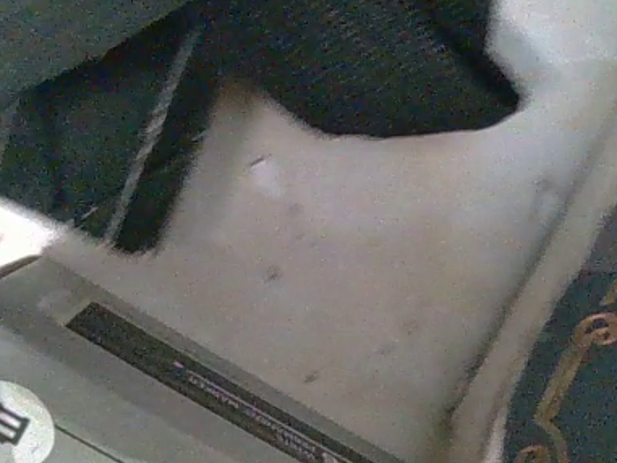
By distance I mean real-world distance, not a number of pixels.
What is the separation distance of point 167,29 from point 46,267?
4.6 cm

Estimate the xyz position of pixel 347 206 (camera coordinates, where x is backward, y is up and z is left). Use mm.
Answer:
(-114, 4, -7)

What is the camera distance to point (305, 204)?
0.375 feet

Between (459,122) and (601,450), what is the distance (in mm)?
60

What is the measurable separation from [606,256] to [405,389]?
4.4 cm

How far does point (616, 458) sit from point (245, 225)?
76 millimetres

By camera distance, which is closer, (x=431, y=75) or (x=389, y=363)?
(x=431, y=75)

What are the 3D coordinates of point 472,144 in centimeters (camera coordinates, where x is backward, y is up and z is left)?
(-11.3, 1.5, -2.9)

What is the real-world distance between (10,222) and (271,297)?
0.158ft

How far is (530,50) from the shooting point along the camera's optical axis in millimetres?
110

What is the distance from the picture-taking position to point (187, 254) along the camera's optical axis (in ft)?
0.38

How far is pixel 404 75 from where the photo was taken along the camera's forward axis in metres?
0.10

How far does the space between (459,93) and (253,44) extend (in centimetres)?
3.2

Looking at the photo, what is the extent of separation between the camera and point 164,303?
0.384ft

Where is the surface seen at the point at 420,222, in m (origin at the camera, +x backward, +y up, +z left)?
(-0.115, 0.002, -0.020)

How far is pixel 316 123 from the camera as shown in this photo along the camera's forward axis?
0.10 m

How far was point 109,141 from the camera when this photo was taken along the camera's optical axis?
0.328 feet

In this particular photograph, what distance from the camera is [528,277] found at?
117 mm

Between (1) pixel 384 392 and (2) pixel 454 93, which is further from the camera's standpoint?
(1) pixel 384 392

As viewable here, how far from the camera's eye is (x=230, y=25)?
3.79 inches
